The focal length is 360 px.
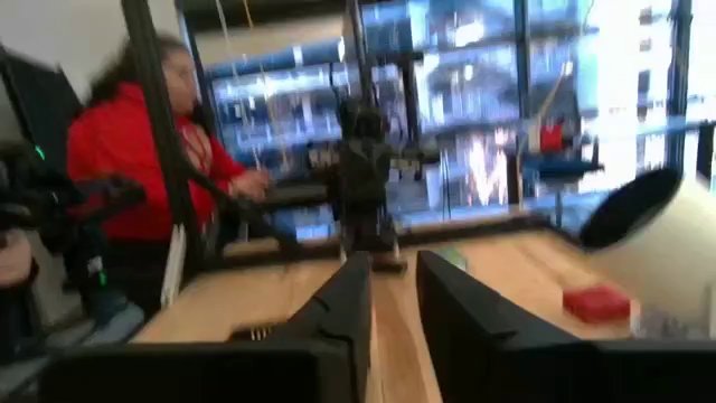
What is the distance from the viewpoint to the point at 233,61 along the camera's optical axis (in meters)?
2.730

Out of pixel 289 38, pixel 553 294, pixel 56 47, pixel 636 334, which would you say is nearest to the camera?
pixel 636 334

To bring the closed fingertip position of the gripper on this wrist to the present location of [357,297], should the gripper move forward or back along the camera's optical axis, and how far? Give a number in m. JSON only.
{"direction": "back", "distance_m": 0.034}

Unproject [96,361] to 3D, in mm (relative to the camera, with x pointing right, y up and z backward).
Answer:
(-26, -16, -35)

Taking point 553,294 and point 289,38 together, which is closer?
point 553,294

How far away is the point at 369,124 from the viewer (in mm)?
554

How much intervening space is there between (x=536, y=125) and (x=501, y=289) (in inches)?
84.61

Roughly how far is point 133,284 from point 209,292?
0.592ft

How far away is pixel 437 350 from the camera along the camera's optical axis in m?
0.086

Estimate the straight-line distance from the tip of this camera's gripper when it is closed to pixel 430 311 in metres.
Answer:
0.022

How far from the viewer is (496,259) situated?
592mm

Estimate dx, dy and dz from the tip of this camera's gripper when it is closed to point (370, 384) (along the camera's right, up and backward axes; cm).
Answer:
(-0.5, -16.4, -25.1)

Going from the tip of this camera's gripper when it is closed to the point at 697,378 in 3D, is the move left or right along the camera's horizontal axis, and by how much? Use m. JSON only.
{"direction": "right", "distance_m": 0.023}

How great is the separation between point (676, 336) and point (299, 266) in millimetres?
529

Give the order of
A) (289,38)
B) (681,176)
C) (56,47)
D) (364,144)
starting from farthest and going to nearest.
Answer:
(289,38) > (56,47) > (364,144) > (681,176)

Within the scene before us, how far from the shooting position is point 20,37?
1614 millimetres

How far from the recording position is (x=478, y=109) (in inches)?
93.14

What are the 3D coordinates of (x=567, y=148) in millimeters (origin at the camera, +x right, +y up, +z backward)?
(1299, 341, -2315)

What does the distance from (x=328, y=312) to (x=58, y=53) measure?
233.3 centimetres

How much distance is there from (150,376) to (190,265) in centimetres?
77.5

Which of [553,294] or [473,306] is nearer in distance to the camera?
[473,306]

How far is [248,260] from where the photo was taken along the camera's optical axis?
723 millimetres

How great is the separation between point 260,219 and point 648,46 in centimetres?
269.1

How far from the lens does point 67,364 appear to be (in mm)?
35

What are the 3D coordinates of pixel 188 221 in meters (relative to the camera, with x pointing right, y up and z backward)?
(-0.349, -0.039, -0.714)

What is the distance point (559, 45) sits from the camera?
2291 millimetres

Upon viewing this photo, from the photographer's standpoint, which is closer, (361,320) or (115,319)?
(361,320)
